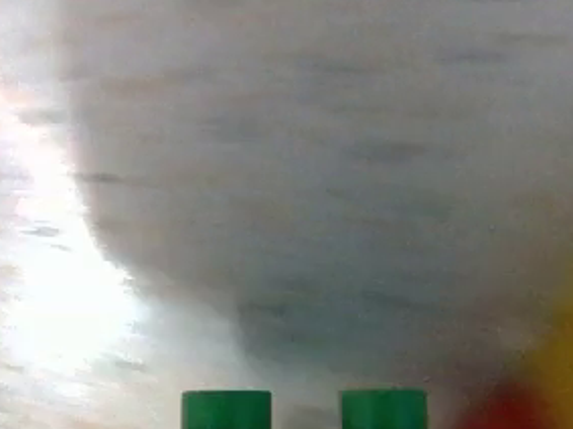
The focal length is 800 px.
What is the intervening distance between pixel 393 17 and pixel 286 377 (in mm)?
55

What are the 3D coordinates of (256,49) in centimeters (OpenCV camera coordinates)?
(-0.4, -1.9, 9.2)

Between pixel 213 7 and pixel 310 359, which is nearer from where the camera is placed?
pixel 213 7

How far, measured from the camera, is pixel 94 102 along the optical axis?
0.094m

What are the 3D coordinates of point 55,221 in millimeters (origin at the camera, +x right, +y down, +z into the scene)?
(-30, 1, 102)

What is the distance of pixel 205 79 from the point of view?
0.306ft

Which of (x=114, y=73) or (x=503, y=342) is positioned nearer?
(x=114, y=73)

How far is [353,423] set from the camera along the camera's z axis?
0.259ft

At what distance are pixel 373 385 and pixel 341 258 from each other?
0.023 m

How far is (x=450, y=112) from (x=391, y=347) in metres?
0.037

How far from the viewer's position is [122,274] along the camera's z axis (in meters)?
0.106

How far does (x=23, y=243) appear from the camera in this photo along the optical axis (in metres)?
0.104

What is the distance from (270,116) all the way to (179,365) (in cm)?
4.0

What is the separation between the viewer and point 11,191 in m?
0.100

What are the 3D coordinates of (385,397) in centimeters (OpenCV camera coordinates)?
(1.0, 1.8, 7.9)

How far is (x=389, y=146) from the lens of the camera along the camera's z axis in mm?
98

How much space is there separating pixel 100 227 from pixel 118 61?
23mm

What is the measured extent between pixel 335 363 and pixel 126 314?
0.031m

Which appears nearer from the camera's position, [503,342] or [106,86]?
[106,86]

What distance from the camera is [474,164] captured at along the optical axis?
10.0 cm

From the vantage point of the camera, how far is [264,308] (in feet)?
0.361
